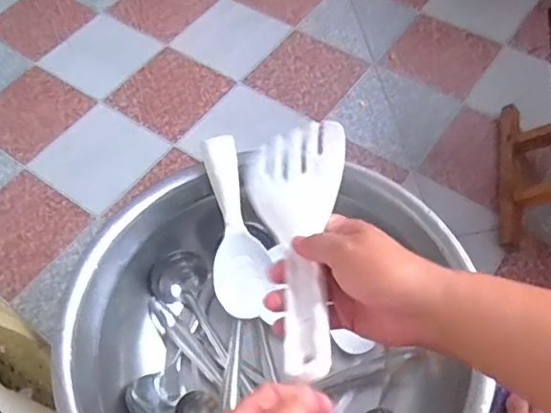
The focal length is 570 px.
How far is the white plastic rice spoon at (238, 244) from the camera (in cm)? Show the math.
Edges: (230, 134), (246, 319)
True size across the view ≈ 19.6 cm
Size in the image = √((246 - 230)² + (319 - 134)²) = 186 px
Depth = focal length · true size / size in the image = 570 · 19.6 / 186 = 60.1 cm
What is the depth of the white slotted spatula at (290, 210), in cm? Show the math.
Edges: (309, 122), (290, 376)
True size across the view ≈ 19.7 cm
Size in the image = √((309 - 290)² + (376 - 122)²) = 255 px
Depth = focal length · true size / size in the image = 570 · 19.7 / 255 = 44.0 cm
